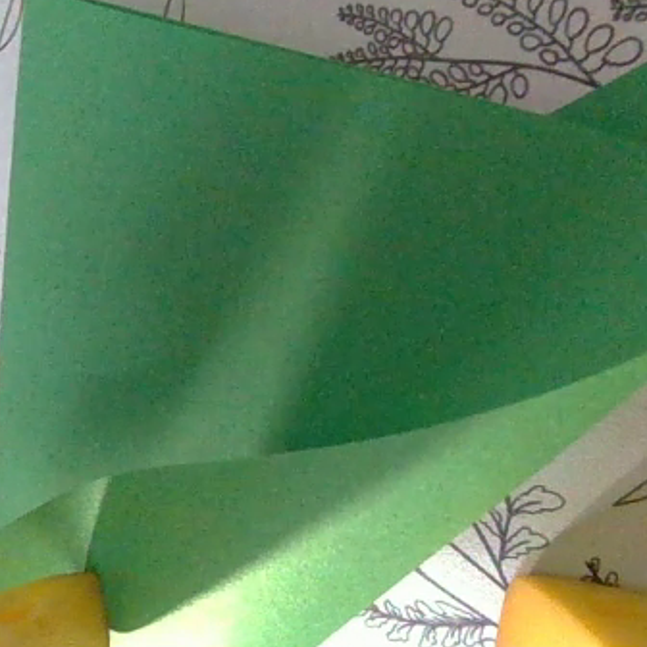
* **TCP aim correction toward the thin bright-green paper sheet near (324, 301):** right by 0 cm, up by 4 cm
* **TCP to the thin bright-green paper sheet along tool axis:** 1 cm
